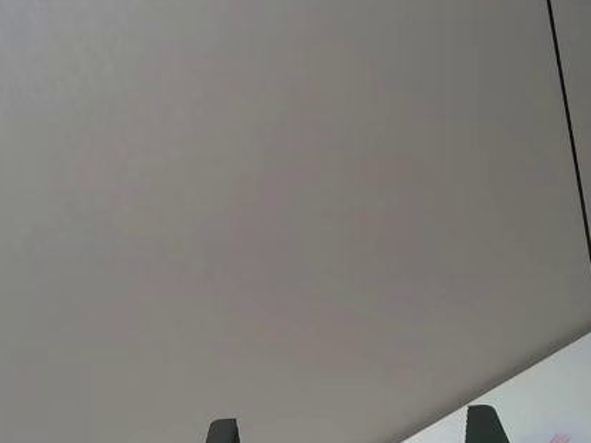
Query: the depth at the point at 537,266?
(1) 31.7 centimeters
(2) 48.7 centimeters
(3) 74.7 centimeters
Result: 2
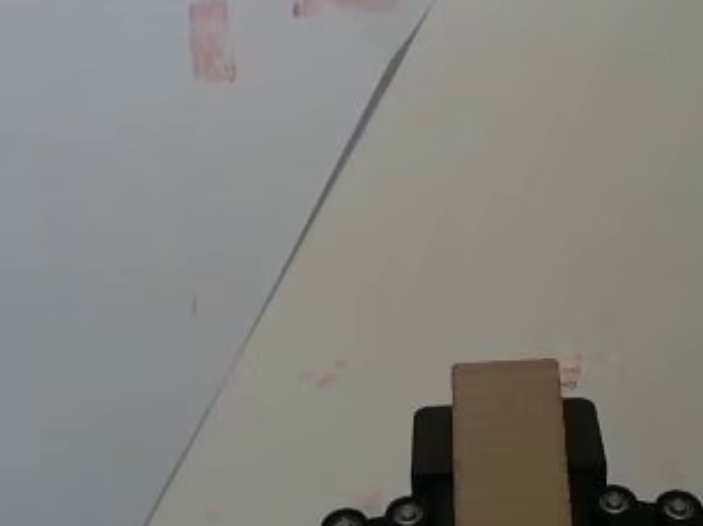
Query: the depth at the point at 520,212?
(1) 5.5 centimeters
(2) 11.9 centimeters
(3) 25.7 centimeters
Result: 3
